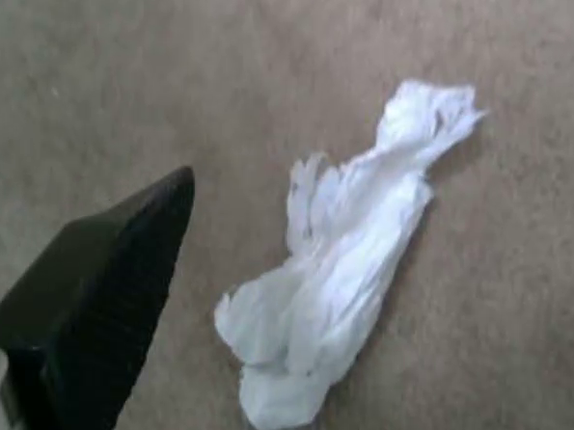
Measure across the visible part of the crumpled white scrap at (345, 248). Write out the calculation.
Real size ~ 4.3 cm
Endpoints: (286, 216), (394, 275)
Size in pixels = sqrt((394 - 286)**2 + (275 - 216)**2) = 123 px
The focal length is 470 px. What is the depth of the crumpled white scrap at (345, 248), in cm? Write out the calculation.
Depth = focal length * real size / size in pixels = 470 * 4.3 / 123 = 16.4 cm
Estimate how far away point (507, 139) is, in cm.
19.3
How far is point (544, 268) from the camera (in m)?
0.18
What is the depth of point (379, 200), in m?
0.17
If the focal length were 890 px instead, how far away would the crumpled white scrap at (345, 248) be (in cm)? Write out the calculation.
Depth = focal length * real size / size in pixels = 890 * 4.3 / 123 = 31.1 cm
